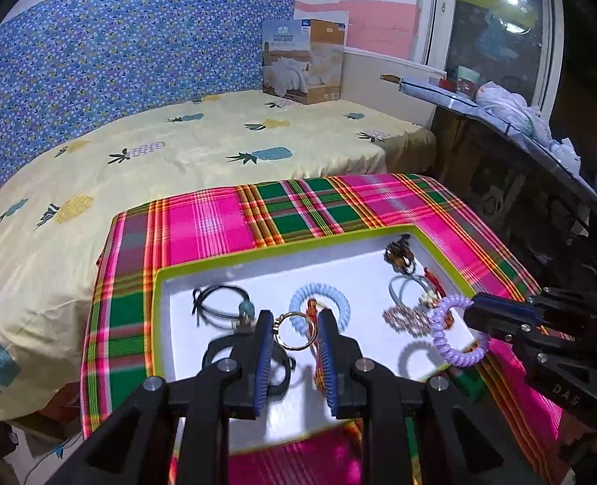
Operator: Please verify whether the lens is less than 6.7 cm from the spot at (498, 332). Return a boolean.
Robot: false
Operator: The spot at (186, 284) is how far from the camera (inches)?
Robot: approx. 8.2 in
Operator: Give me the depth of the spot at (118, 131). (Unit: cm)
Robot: approx. 78.4 cm
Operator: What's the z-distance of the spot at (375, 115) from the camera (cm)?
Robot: approx. 117.0 cm
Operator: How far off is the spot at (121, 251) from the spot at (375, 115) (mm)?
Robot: approx. 1321 mm
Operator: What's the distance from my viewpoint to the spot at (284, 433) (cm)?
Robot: approx. 13.2 cm
